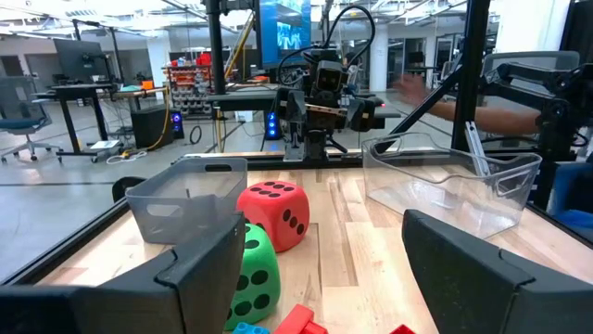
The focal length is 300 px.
L/R offset to the green die near (256, 297) from the tips in cm? Tell me briefly. Looks like 5.3 centimeters left.
What forward distance along the tool axis separates the fingertips from the green die near (256, 297) in cm? Tell me briefly. Approximately 13.7 centimeters.
State the up/down offset of the green die near (256, 297) from the gripper's pointing line in the end effector's frame. (in cm) Tell me briefly. 16.2 centimeters down relative to the gripper axis.
